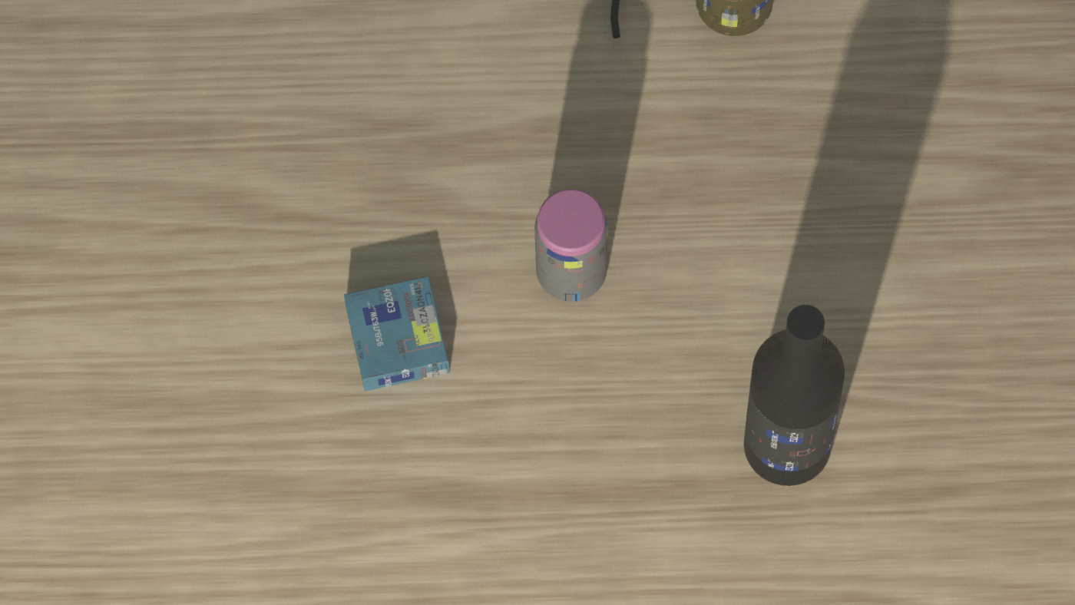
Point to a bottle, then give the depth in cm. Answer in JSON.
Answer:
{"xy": [794, 401], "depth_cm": 315.8}

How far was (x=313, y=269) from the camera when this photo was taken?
342.0 cm

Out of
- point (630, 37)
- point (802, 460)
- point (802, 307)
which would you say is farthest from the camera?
point (630, 37)

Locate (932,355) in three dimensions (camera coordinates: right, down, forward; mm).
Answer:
(345, 46, 3385)

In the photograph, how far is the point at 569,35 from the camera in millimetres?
3498

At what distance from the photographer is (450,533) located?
3.332 m

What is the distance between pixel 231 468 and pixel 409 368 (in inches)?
6.95

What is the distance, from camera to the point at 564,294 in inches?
133.28

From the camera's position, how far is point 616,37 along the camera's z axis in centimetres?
349.6

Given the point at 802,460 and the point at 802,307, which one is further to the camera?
the point at 802,460

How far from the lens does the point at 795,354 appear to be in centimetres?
310.6

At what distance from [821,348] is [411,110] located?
1.749ft

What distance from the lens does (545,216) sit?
3305 mm

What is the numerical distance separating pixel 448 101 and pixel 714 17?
0.820 feet

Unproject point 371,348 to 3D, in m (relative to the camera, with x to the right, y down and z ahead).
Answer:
(-0.144, 0.040, 3.361)

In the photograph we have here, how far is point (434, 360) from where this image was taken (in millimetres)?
3356

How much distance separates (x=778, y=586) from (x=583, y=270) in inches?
12.52

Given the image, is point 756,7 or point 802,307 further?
point 756,7

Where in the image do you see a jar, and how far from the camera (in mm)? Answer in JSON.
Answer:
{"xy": [571, 245], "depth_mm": 3295}
